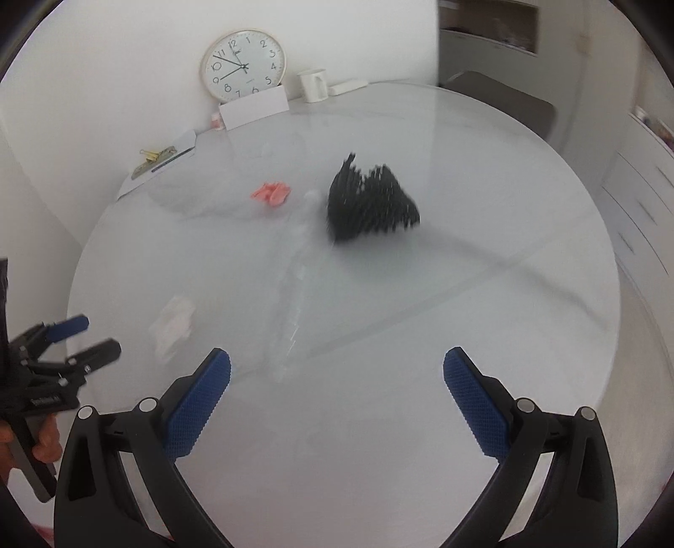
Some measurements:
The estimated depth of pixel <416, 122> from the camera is 51 centimeters.
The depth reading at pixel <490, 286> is 26 centimeters.
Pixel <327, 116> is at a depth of 57 centimeters.
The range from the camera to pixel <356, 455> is 19 centimeters.
